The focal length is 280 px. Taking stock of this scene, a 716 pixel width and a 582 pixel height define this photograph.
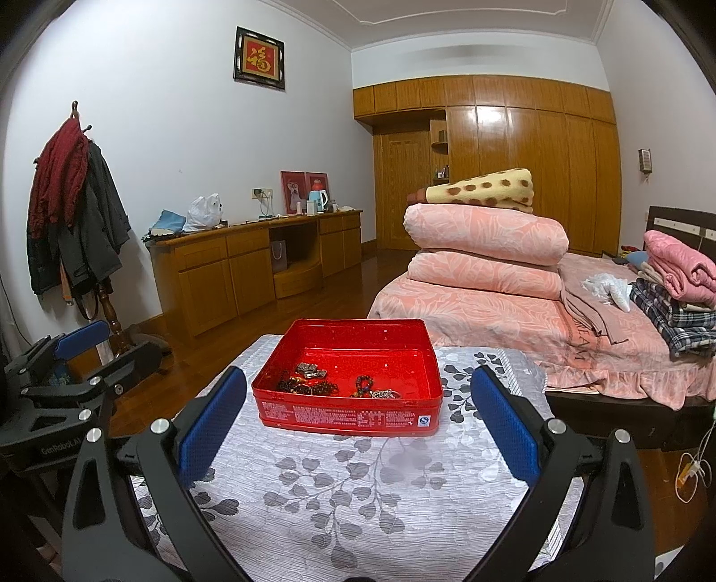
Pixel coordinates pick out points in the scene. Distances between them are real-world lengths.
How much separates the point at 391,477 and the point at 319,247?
2316 mm

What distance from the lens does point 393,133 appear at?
3628 millimetres

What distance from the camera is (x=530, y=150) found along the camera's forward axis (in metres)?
2.434

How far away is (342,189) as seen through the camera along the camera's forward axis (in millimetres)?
3400

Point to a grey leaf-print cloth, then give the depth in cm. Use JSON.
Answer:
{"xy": [358, 488], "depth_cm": 24.9}

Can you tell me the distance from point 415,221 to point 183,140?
1841 millimetres

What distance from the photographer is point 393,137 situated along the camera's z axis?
143.70 inches

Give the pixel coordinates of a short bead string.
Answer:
(364, 384)

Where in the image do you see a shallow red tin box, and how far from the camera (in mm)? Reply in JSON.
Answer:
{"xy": [345, 417], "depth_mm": 317}

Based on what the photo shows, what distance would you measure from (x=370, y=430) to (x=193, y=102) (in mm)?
2418

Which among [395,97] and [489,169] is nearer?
[489,169]

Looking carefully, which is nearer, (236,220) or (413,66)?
(236,220)

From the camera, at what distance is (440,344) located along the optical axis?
86.2 cm

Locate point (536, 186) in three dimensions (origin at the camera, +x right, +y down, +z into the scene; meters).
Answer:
(2.076, -1.256, 2.552)

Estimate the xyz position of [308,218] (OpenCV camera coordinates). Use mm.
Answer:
(-422, -627, 2202)

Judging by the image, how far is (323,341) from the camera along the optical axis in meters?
0.540

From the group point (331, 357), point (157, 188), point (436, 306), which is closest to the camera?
point (331, 357)

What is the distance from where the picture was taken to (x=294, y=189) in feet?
8.723

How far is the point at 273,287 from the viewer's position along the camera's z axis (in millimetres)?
2020

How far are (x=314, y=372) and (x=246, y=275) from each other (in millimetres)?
1525
